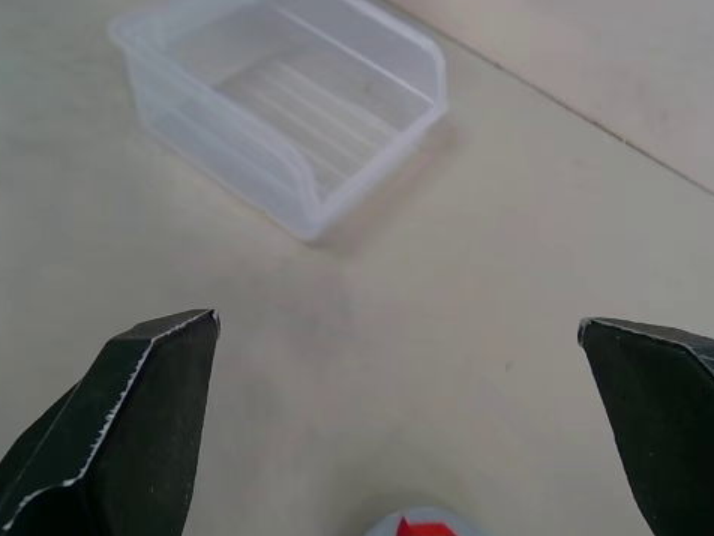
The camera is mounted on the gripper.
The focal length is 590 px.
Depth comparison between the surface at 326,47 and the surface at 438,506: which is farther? The surface at 326,47.
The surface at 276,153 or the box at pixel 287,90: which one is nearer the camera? The surface at 276,153.
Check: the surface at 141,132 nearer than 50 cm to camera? Yes.
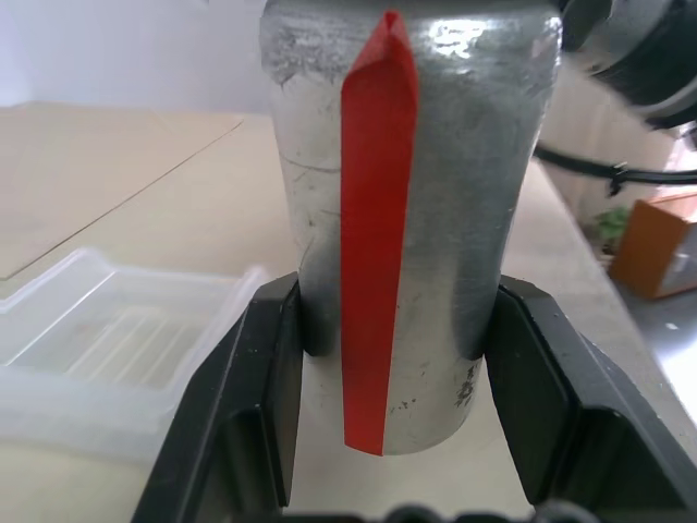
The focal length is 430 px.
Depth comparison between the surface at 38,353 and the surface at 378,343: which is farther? The surface at 38,353.
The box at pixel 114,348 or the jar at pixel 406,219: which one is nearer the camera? The jar.
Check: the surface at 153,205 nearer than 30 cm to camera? No.
